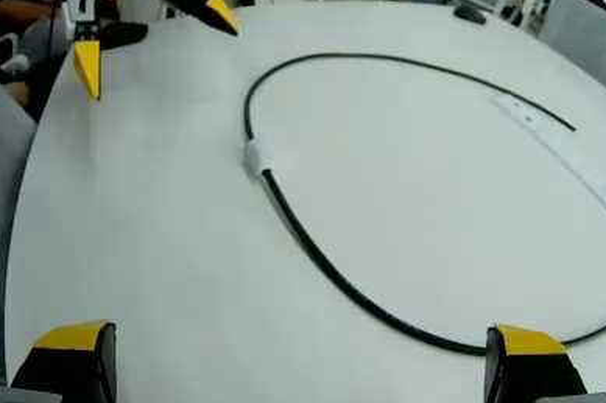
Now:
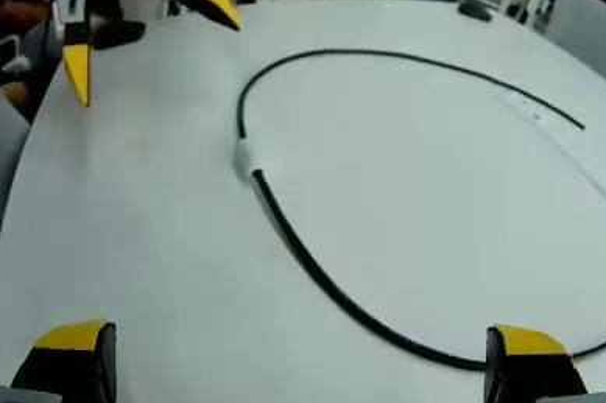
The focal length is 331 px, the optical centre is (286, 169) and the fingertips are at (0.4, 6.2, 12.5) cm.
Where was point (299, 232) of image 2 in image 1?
[308, 230]
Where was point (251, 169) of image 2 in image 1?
[260, 169]
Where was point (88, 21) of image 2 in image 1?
[97, 20]
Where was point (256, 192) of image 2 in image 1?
[265, 190]
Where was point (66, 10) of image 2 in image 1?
[76, 9]
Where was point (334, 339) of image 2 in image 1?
[342, 331]
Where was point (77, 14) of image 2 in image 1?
[87, 14]
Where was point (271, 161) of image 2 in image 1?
[279, 161]
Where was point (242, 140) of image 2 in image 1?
[250, 141]
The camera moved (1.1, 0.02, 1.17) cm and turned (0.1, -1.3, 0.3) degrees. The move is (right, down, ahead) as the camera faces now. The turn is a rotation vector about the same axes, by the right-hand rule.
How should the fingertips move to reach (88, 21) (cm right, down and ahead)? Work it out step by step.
Match in image 1: (97, 20)
Lens distortion: too large to triangulate
Estimated depth ≈ 20.7 cm
Right of the camera ≈ -15.7 cm
Down from the camera ≈ -11.8 cm
From the fingertips = (right, down, depth) - fingertips = (-15.7, -11.8, 20.7) - (0.4, 6.2, 12.5) = (-16.1, -18.0, 8.2) cm
Between the fingers? no
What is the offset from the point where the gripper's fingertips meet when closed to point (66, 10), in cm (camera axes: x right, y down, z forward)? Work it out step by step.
Match in image 1: (76, 9)
Lens distortion: too large to triangulate
Estimated depth ≈ 19.6 cm
Right of the camera ≈ -17.5 cm
Down from the camera ≈ -12.7 cm
From the fingertips = (right, down, depth) - fingertips = (-17.5, -12.7, 19.6) - (0.4, 6.2, 12.5) = (-17.9, -18.9, 7.1) cm
Between the fingers? no
